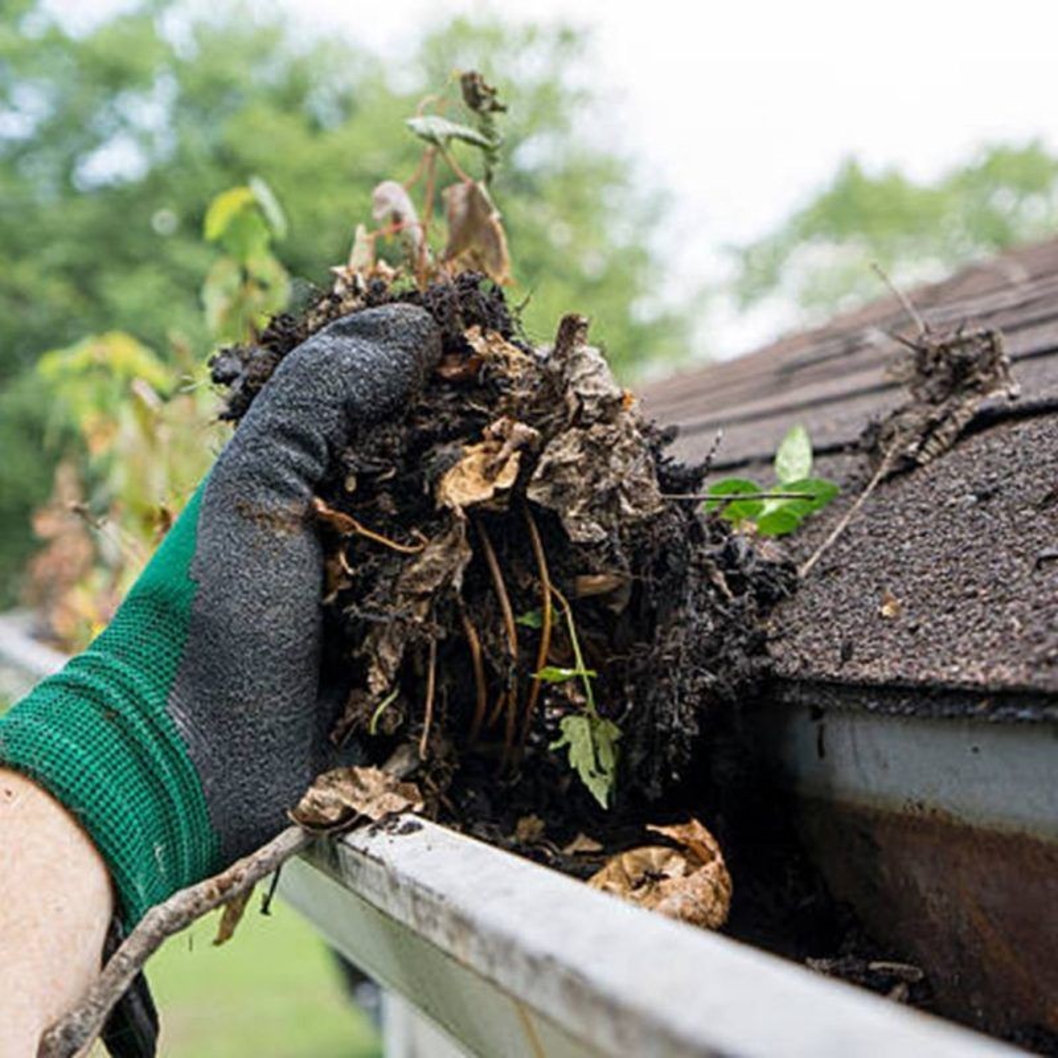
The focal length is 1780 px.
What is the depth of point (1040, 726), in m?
0.397
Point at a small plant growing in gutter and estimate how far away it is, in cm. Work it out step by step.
Pixel: (776, 496)
Edge pixels: (721, 517), (824, 478)
Apparent size = √((824 - 721)² + (517 - 478)²) = 110 px
Real size ≈ 3.5 cm
Distance from the camera = focal length · real size / apparent size = 1780 · 3.5 / 110 = 56.6 cm
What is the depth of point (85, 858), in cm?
45.1
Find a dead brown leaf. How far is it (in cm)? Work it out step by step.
Pixel: (673, 877)
Edge pixels: (593, 874), (730, 884)
Apparent size = √((730 - 593)² + (884 - 874)²) = 137 px
Real size ≈ 3.6 cm
Distance from the camera = focal length · real size / apparent size = 1780 · 3.6 / 137 = 46.8 cm
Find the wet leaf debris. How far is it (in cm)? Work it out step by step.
Pixel: (523, 570)
Edge pixels: (352, 269), (650, 800)
Apparent size = √((650 - 352)² + (800 - 269)²) = 609 px
Real size ≈ 17.0 cm
Distance from the camera = focal length · real size / apparent size = 1780 · 17.0 / 609 = 49.7 cm
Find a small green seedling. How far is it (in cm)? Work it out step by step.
Pixel: (585, 722)
Edge pixels: (553, 587), (606, 807)
Apparent size = √((606 - 553)² + (807 - 587)²) = 226 px
Real size ≈ 6.2 cm
Distance from the camera = focal length · real size / apparent size = 1780 · 6.2 / 226 = 48.8 cm
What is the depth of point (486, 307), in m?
0.526
